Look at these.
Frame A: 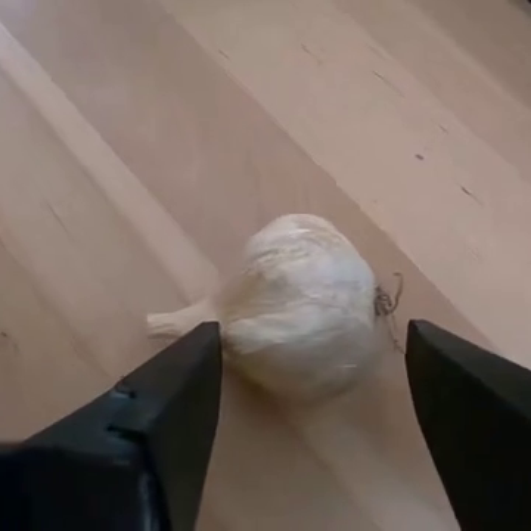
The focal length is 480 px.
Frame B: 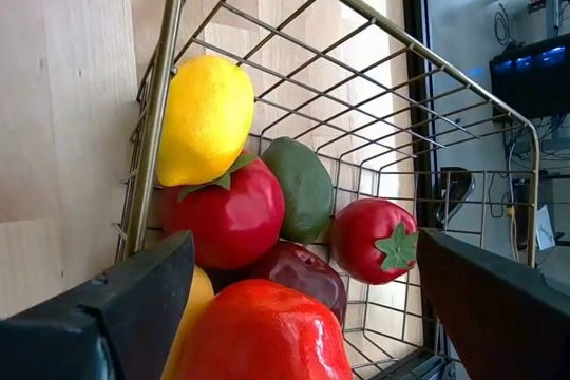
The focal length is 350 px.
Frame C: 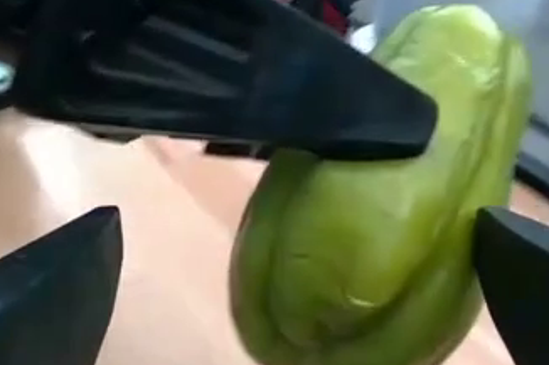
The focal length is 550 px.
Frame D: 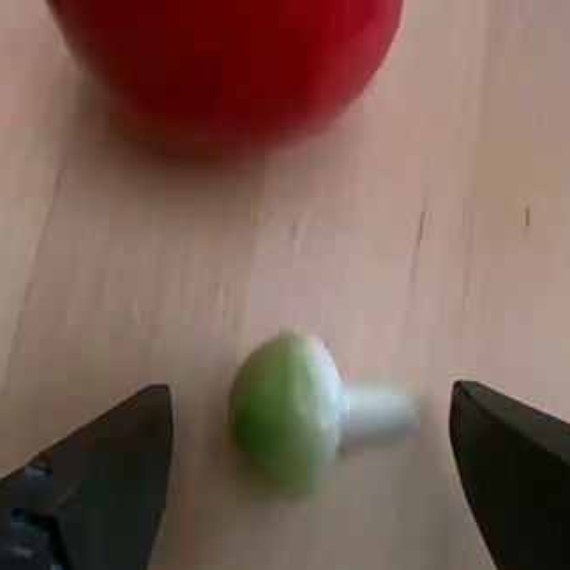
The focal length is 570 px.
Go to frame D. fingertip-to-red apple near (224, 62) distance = 7 centimeters.
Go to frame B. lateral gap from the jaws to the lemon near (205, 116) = 4 centimeters left.
